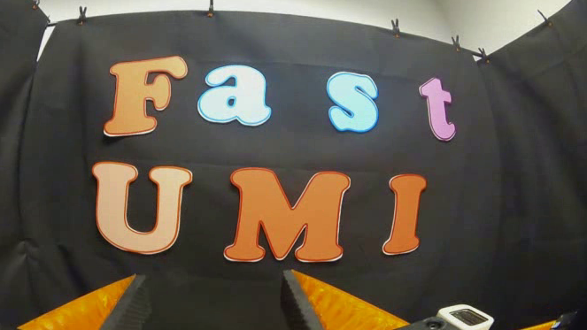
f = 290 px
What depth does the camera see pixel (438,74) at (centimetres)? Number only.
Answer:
108.4
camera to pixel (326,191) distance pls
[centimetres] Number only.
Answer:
86.1
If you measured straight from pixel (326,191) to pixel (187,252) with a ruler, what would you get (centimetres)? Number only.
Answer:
46.6
